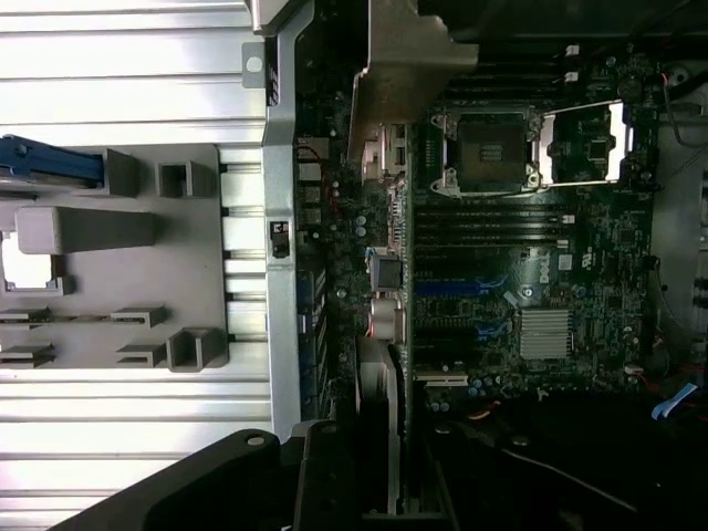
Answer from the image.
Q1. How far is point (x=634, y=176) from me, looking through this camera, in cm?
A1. approximately 37.0 cm

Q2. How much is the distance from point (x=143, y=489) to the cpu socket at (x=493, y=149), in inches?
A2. approximately 14.1 in

